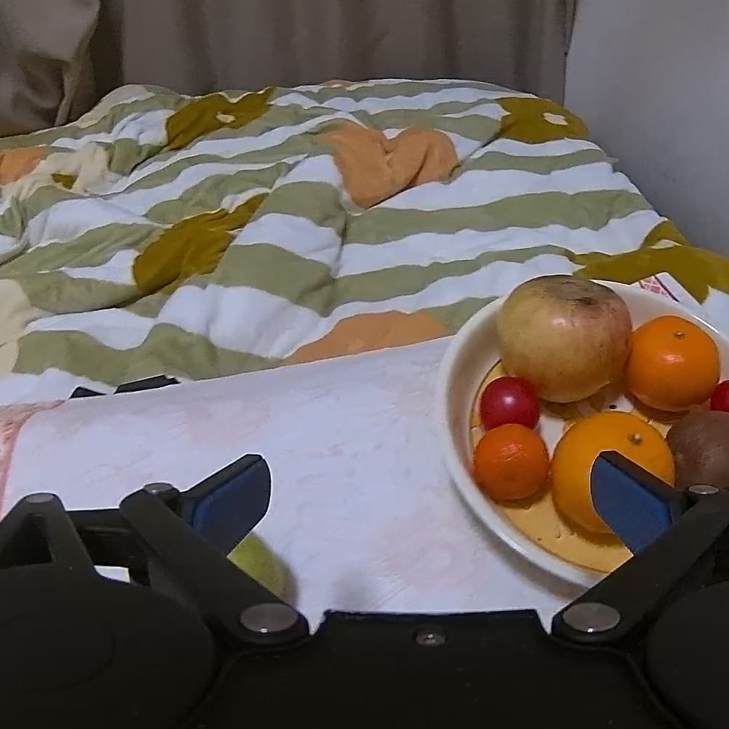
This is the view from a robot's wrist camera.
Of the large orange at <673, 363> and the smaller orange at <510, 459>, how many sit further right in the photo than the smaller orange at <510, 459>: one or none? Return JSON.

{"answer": "one"}

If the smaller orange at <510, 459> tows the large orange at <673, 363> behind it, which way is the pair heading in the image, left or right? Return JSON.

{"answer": "left"}

